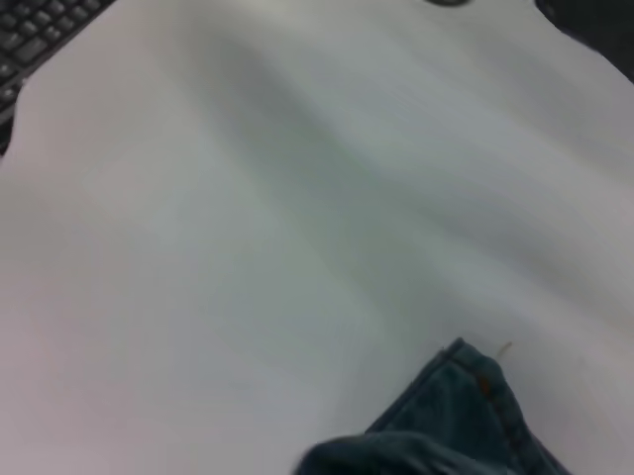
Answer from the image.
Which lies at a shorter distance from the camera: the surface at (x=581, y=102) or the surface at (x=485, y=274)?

the surface at (x=485, y=274)

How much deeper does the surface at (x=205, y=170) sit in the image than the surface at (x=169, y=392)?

6.2 cm

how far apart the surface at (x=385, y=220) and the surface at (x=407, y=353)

8.2 cm

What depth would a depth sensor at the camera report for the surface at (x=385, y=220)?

35.8 cm

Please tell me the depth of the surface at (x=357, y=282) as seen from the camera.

33.3 cm

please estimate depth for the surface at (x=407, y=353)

32.1 cm

